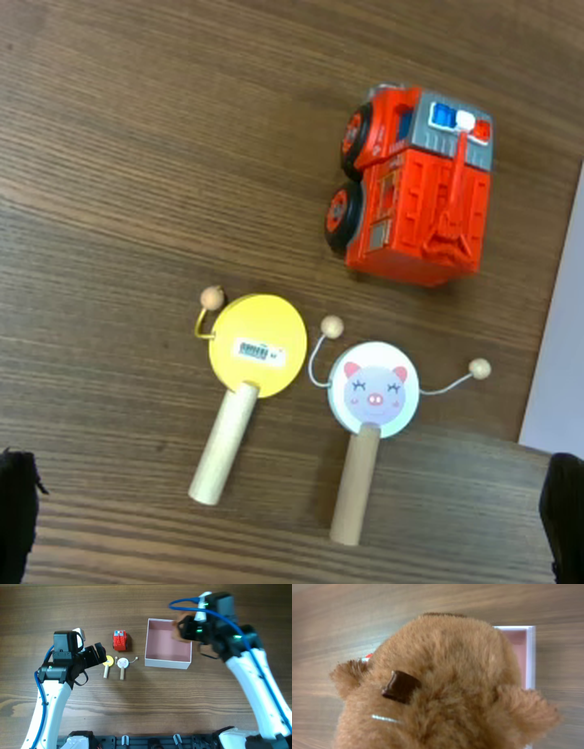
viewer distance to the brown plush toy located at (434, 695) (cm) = 6.8
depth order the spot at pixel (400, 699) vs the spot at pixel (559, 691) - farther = spot at pixel (559, 691)
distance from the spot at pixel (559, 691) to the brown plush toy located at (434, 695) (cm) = 31.6
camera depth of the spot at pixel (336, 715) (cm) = 45.5
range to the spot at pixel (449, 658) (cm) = 7.5
